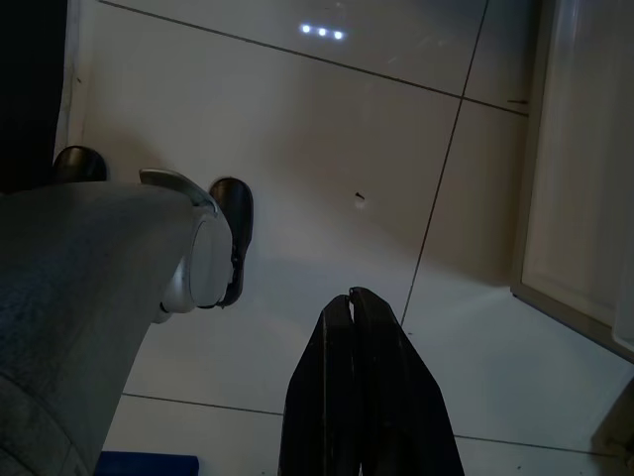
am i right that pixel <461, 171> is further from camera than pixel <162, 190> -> yes
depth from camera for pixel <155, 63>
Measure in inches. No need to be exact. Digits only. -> 23
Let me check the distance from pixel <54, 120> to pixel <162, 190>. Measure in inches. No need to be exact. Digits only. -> 19
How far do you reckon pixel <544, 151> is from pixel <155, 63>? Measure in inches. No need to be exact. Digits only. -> 23
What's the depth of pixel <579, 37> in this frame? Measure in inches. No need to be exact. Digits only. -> 21
